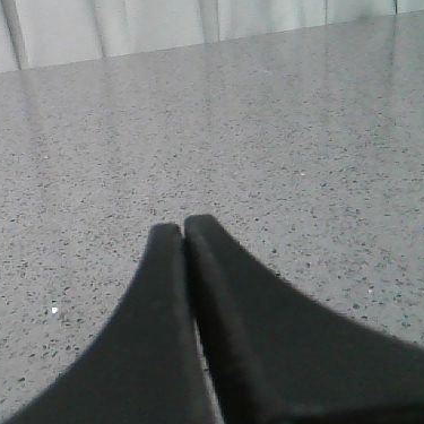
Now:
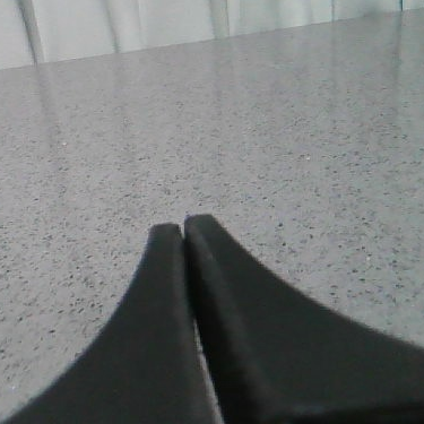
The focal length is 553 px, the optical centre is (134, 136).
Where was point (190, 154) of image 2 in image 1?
[178, 169]
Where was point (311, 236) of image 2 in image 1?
[308, 265]
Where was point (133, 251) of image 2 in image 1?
[115, 282]
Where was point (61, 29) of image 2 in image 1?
[46, 34]
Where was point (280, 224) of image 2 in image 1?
[274, 250]
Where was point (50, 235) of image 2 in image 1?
[25, 263]
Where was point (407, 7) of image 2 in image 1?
[402, 10]
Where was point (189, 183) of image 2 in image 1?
[177, 202]
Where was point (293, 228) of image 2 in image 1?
[288, 255]
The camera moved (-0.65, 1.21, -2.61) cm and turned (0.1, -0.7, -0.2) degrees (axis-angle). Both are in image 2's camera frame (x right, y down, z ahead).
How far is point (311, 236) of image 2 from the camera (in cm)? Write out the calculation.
In image 1: (308, 265)
Lens distortion: small
Without the rotation = (308, 265) rotated by (-0.1, 0.7, 0.2) degrees = (315, 267)
Shift in y = 267 - 236 = 31 px
Pixels from centre = 267 - 136 = 131 px
Depth = (focal length * move down - pixels from centre * move ahead) / shift = (553 * 1.21 - 131 * (-2.61)) / 31 = (669.13 - (-341.91)) / 31 = 1011.04 / 31 = 32.6 cm
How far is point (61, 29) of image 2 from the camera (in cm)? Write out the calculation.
In image 1: (46, 34)
Lens distortion: small
Without the rotation = (46, 34) rotated by (-0.1, 0.7, 0.2) degrees = (53, 35)
Shift in x = 53 - 61 = -8 px, too small to triangulate
Estimated depth ~ 72.8 cm
